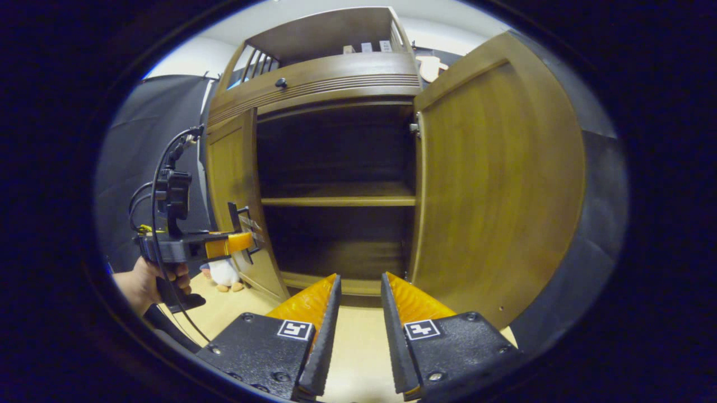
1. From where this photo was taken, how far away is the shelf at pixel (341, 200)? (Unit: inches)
14 inches.
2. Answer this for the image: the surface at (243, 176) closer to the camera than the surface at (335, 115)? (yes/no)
Yes.
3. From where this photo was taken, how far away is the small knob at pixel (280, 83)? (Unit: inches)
11 inches.
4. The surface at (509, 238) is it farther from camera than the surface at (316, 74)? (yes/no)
No.
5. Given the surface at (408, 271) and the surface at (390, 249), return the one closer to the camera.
The surface at (408, 271).
